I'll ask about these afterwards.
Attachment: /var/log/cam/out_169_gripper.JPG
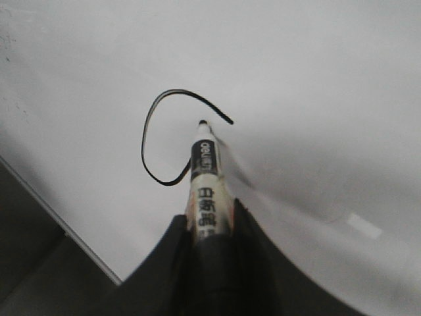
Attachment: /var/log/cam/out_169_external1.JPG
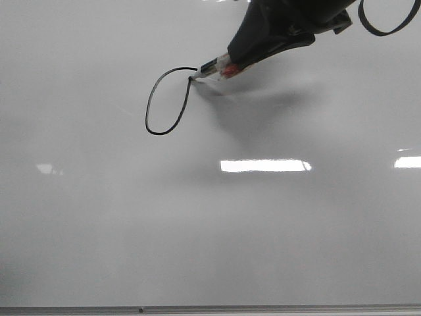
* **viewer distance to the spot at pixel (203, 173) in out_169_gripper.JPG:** 5.5 inches.
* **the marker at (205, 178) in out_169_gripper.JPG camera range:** 5.4 inches.
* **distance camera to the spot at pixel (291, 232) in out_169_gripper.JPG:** 7.3 inches.
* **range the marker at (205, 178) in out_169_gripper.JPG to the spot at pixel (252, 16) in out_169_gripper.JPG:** 3.0 inches.
